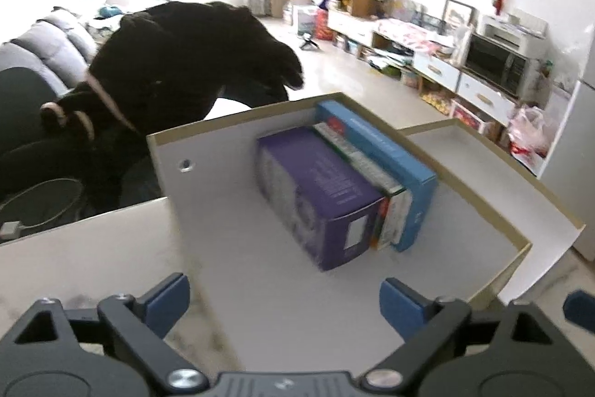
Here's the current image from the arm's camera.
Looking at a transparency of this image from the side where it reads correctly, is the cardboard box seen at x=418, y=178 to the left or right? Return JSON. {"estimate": "right"}
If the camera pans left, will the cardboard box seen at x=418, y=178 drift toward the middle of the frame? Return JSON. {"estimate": "no"}
